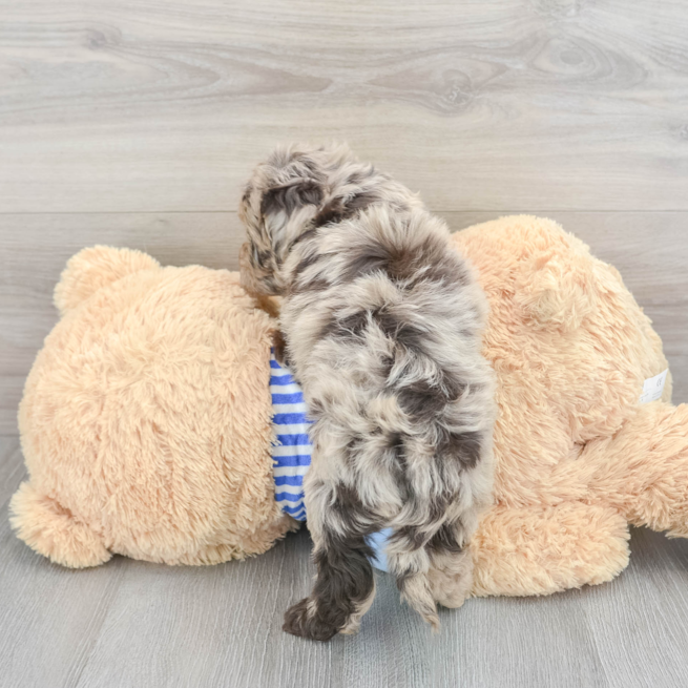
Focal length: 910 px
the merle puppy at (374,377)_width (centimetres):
12.8
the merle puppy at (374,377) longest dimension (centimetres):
34.7
